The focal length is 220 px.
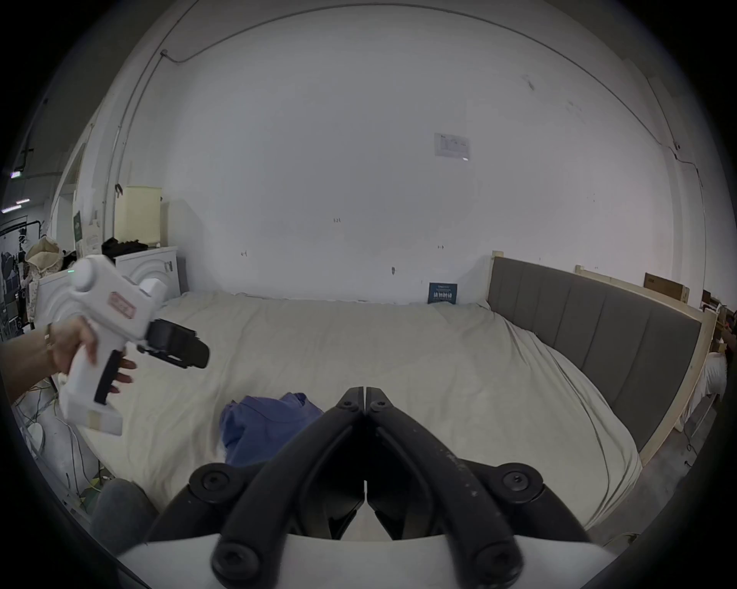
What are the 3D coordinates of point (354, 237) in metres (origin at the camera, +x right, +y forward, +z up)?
(-0.082, 1.229, 0.336)

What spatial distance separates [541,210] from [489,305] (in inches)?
31.04

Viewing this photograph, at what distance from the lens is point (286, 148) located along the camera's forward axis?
1.109m

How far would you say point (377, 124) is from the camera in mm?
1044

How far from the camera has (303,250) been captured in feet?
4.146

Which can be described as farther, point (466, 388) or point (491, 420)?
point (466, 388)

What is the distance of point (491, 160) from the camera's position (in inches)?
41.14

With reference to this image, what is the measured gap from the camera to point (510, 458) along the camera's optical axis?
270mm

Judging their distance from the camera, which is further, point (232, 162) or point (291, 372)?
point (232, 162)

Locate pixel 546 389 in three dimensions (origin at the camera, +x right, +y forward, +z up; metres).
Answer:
(0.472, 0.417, -0.252)

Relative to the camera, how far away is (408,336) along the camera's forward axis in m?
0.771

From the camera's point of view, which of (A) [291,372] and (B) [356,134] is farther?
(B) [356,134]

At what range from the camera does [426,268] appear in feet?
4.089

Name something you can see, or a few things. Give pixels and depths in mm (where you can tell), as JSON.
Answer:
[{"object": "shirt", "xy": [260, 422], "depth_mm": 259}, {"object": "grey padded headboard", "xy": [590, 331]}]

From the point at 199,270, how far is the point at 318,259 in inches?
39.60

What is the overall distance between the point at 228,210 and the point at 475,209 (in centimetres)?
159.9

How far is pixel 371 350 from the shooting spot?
0.679 meters

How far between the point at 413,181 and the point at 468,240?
1.544 ft
